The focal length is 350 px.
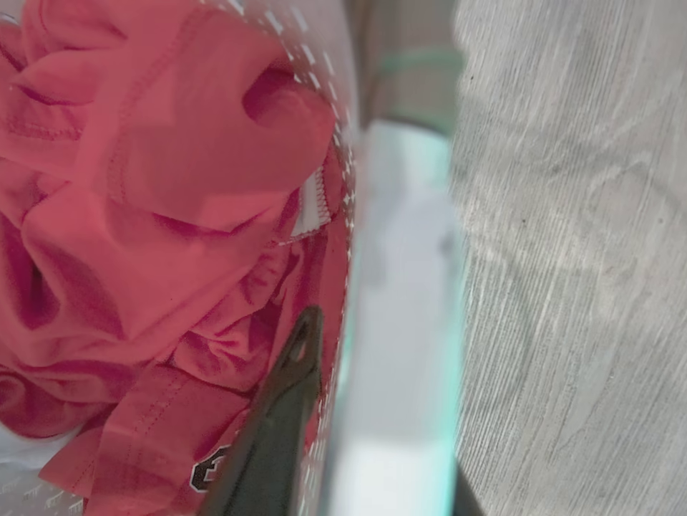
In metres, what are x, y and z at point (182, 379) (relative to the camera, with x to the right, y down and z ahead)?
(-0.082, 0.061, 0.177)

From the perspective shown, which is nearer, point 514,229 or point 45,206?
point 45,206

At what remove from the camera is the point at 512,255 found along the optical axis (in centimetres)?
20.8

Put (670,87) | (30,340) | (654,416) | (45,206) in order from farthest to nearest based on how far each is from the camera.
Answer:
(654,416) → (670,87) → (30,340) → (45,206)

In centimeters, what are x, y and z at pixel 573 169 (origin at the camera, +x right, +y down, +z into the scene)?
(12.8, -4.9, 19.8)

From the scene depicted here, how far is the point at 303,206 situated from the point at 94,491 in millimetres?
176

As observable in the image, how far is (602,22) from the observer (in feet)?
0.608

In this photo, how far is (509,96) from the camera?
0.196 m

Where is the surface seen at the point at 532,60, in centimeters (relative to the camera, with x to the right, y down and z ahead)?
(10.3, -10.8, 19.2)

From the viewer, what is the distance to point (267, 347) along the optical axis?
182mm

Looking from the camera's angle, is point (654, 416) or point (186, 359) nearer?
point (186, 359)

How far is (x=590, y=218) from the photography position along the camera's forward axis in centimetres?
20.0

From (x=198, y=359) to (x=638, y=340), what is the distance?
0.247 metres

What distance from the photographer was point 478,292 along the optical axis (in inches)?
8.36

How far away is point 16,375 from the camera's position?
0.585ft

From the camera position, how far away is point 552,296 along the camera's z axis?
208mm

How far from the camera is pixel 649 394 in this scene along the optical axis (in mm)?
208

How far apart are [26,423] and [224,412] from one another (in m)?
0.110

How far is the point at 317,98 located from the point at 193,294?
0.323 ft

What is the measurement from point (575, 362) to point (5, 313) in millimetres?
308

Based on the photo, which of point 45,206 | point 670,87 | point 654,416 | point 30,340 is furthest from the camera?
point 654,416

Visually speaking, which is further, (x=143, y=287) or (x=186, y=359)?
(x=186, y=359)

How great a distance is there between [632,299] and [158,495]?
0.908 ft
